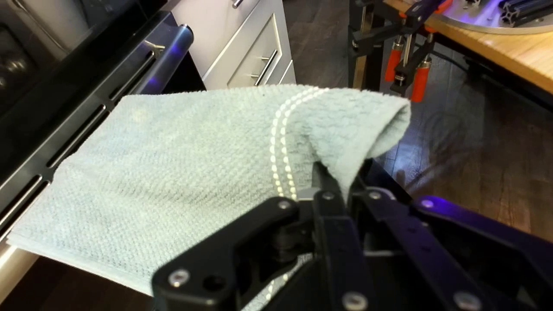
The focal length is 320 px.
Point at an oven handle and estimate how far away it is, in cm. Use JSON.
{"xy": [150, 85], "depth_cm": 44.6}
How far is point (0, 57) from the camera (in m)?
0.484
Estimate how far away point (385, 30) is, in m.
0.542
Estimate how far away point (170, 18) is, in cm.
51.2
